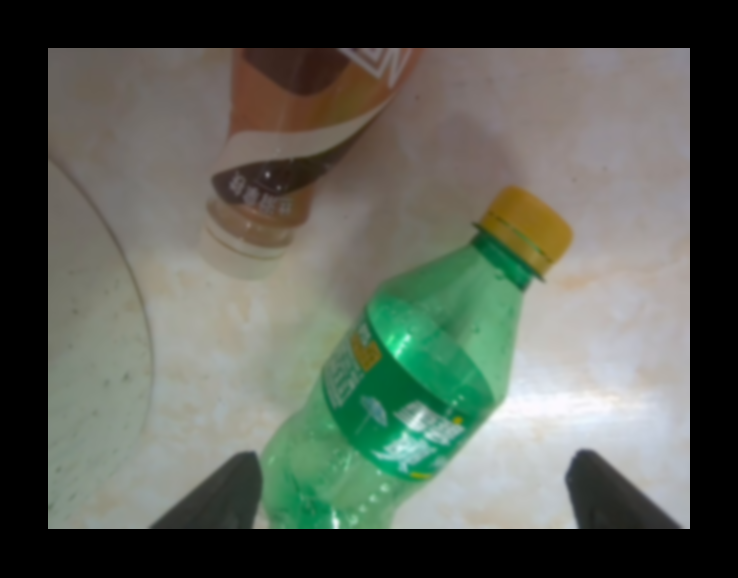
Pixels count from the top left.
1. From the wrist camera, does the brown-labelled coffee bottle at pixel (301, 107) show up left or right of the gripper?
Left
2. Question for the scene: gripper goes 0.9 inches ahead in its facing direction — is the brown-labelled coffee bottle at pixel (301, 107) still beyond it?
Yes
